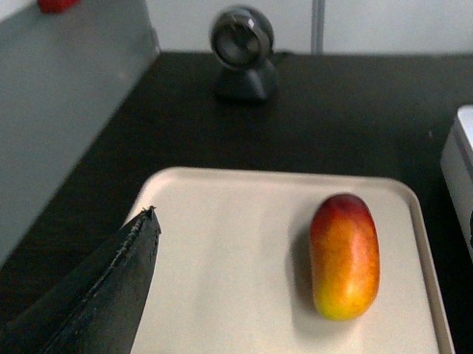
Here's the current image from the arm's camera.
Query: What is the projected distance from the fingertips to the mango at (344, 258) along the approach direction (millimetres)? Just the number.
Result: 139
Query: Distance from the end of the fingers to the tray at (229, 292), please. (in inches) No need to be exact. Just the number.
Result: 11
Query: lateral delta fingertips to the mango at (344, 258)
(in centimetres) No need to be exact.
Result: 4 right
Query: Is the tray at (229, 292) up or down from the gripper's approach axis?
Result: down
